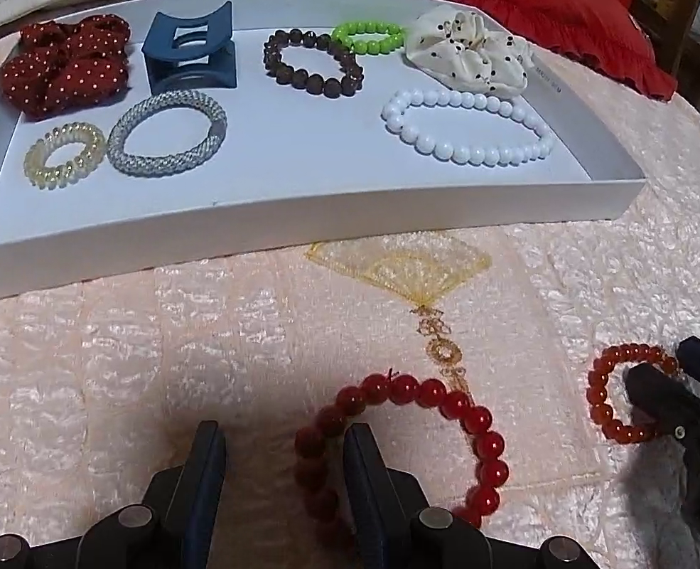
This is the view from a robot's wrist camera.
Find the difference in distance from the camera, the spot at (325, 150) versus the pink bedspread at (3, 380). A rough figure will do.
9 centimetres

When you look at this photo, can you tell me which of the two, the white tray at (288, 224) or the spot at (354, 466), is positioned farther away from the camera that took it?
the white tray at (288, 224)

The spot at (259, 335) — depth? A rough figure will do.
14 centimetres

